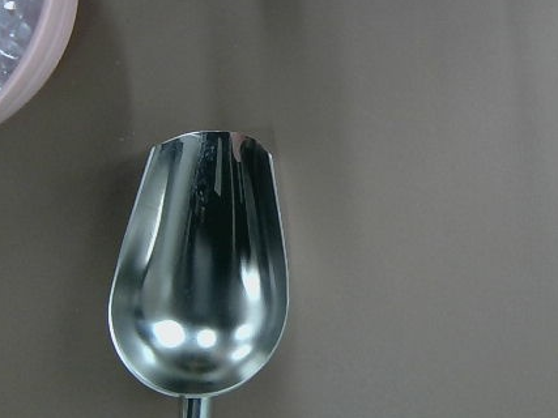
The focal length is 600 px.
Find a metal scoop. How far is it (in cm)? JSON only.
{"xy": [200, 294], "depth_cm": 34.3}
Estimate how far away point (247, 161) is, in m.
0.364
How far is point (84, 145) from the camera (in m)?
0.374
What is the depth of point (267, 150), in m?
0.366
